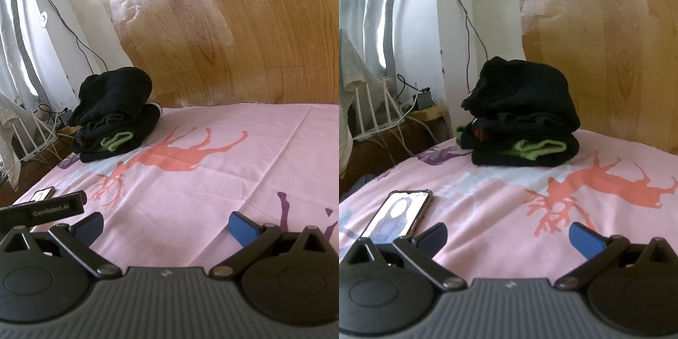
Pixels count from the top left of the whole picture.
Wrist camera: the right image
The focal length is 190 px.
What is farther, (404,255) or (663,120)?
(663,120)

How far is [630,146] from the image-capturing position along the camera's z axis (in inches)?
14.43

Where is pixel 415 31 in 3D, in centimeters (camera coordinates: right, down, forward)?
(-40.7, -60.8, 61.9)

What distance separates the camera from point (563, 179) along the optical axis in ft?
0.84

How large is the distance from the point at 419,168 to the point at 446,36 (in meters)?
0.53

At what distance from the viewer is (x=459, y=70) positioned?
604 millimetres

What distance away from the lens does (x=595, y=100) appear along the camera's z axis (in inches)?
17.18

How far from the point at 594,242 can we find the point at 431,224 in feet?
0.54

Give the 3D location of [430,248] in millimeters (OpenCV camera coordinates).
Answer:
(-47, 48, 105)

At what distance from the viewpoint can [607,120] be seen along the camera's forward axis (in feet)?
1.42

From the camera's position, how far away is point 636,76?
13.53 inches

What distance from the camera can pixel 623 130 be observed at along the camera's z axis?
1.357 feet

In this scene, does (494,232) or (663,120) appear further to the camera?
(663,120)

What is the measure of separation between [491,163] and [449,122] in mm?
385

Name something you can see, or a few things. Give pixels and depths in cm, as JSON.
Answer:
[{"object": "pink bedsheet", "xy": [506, 208], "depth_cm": 21.1}]

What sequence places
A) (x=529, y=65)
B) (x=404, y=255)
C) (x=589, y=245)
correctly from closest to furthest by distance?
(x=404, y=255) < (x=589, y=245) < (x=529, y=65)

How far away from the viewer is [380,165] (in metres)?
0.47

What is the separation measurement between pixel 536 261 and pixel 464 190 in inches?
5.25
